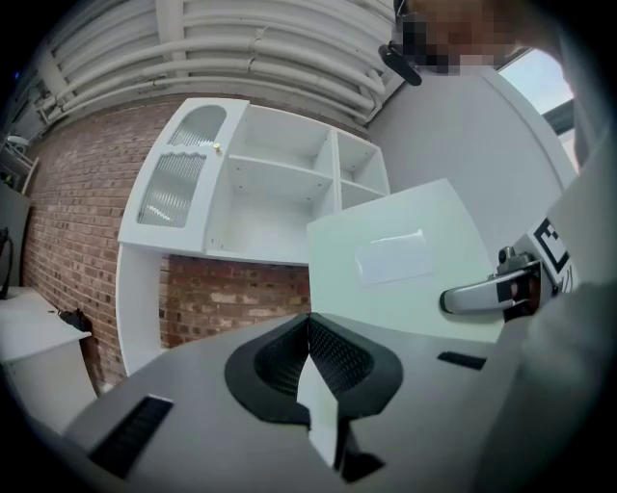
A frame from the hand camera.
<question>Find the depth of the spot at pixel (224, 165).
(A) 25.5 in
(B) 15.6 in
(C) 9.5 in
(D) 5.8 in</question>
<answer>(B)</answer>
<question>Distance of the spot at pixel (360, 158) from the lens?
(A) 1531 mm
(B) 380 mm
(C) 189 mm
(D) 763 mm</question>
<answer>(D)</answer>
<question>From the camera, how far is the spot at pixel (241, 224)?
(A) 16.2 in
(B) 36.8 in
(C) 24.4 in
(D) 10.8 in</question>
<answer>(C)</answer>
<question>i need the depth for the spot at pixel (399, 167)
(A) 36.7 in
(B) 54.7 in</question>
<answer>(A)</answer>
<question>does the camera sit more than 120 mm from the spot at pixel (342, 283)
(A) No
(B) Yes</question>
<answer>(B)</answer>
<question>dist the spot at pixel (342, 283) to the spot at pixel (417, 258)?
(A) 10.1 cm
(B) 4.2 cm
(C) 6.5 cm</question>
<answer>(A)</answer>
